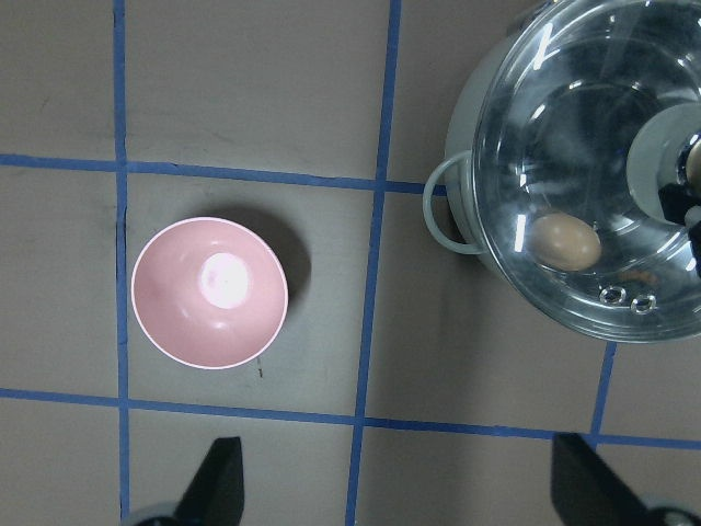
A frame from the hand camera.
Operator: Let me know whether the bowl at x=208, y=279 exceeds 9 centimeters in width.
Robot: Yes
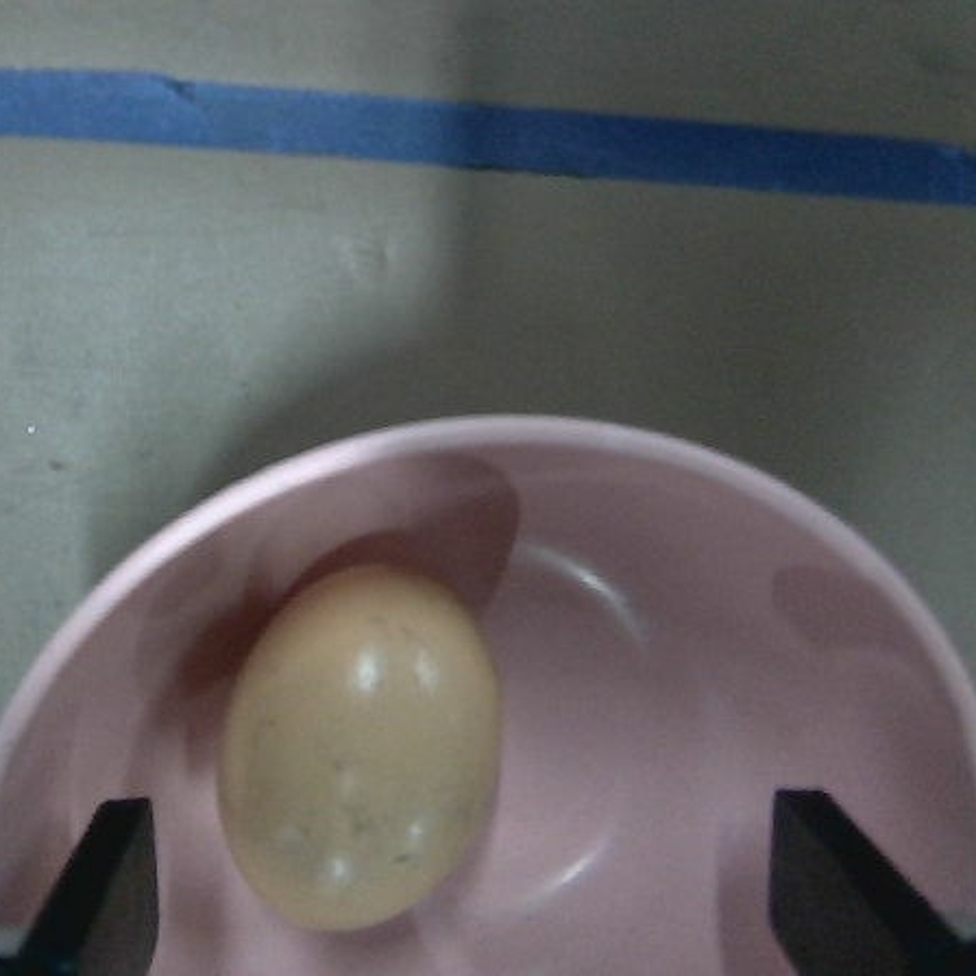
Operator: Let me know whether the egg exceeds 2.1 centimeters in width.
Robot: Yes
